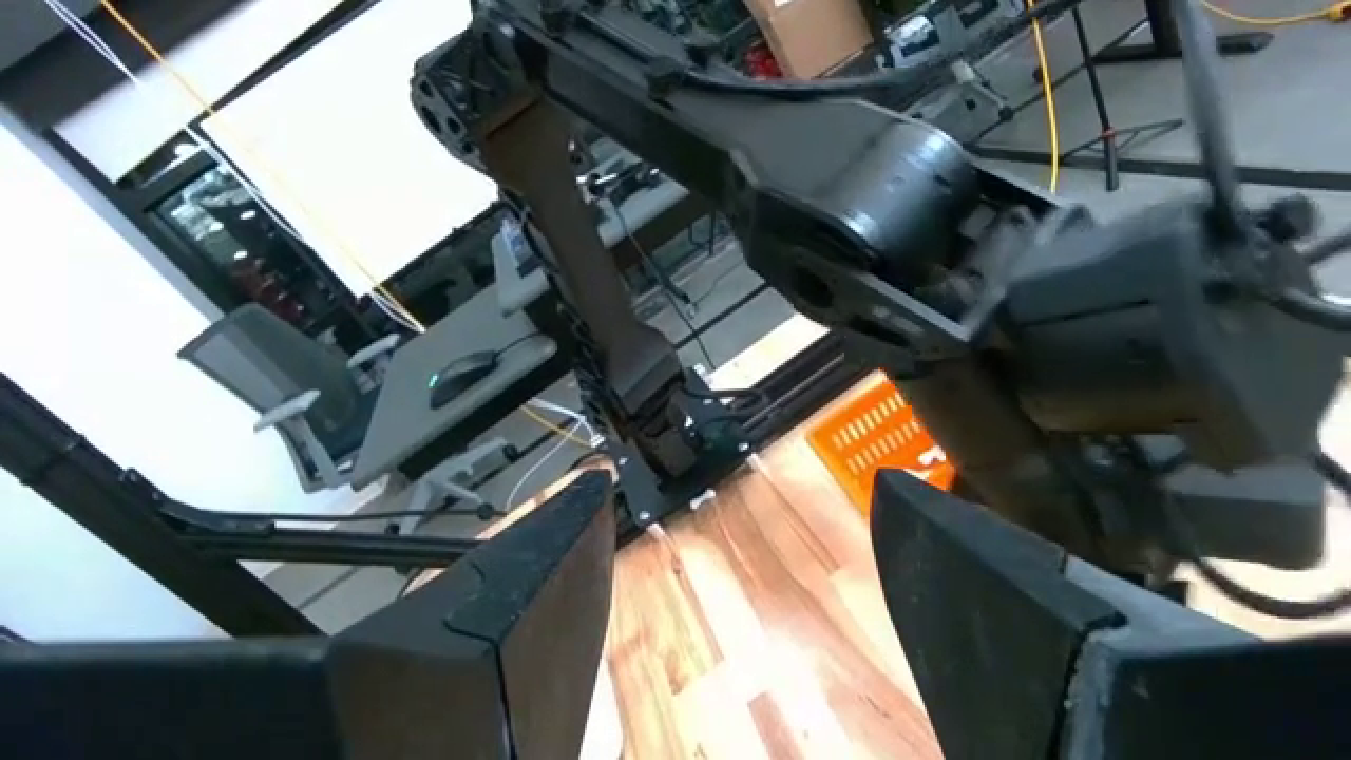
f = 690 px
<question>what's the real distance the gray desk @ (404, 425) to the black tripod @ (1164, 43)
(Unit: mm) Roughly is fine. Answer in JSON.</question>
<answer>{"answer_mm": 3159}</answer>
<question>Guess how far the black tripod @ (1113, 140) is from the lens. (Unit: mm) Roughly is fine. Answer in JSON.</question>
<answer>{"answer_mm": 2387}</answer>
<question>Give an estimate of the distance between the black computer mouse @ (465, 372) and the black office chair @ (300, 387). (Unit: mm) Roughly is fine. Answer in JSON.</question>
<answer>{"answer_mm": 1948}</answer>
